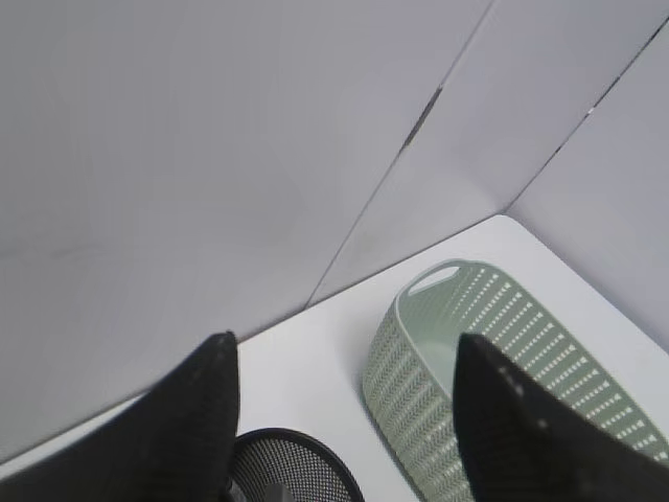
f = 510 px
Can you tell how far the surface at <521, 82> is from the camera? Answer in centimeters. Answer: 39.0 cm
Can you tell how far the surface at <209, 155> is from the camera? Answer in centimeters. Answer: 21.4 cm
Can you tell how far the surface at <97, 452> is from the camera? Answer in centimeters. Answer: 7.2 cm
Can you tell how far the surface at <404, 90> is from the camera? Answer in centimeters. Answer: 28.2 cm
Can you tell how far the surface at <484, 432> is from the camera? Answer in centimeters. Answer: 9.8 cm
